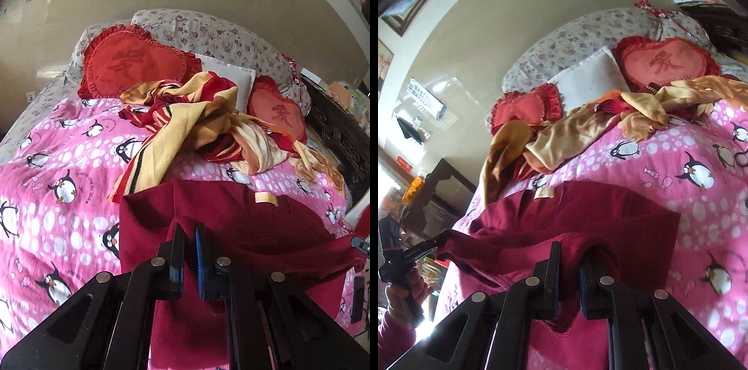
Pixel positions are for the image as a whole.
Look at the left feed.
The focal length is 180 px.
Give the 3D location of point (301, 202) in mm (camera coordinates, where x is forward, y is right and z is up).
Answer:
(308, 243, -37)

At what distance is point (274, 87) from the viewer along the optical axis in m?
0.728

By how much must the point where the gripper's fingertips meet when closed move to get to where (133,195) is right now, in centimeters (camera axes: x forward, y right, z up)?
(6.6, -6.1, 2.5)

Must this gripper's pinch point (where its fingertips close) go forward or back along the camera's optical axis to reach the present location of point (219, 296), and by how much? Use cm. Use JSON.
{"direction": "back", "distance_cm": 6.1}

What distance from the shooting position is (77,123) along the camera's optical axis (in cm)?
31.5

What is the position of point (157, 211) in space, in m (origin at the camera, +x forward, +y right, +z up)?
(0.198, -0.032, -0.030)

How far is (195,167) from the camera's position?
0.889 ft

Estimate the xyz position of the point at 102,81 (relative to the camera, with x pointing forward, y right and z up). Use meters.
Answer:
(0.448, -0.267, 0.331)

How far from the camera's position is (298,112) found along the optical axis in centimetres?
72.6

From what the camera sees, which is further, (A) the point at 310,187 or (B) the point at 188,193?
(A) the point at 310,187

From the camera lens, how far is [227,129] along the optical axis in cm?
29.0

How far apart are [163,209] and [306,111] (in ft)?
3.808

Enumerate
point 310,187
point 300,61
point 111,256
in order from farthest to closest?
point 300,61 > point 310,187 > point 111,256

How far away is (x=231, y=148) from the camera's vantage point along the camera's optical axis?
29.7cm

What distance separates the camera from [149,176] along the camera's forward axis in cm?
21.5

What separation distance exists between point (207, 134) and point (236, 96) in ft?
0.332

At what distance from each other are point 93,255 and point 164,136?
172 millimetres

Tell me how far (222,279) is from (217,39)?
0.832 m

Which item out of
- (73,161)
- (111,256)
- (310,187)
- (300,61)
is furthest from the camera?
(300,61)

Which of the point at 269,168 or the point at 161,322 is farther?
the point at 269,168

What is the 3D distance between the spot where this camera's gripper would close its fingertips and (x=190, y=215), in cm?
7.4

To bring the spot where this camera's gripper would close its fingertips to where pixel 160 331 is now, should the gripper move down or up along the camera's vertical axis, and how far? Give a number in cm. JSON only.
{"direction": "down", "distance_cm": 9.4}

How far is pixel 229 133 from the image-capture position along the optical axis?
11.58 inches

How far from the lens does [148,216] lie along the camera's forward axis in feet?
0.624

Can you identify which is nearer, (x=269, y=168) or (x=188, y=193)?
(x=188, y=193)

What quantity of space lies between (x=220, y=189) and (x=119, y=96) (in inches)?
16.83
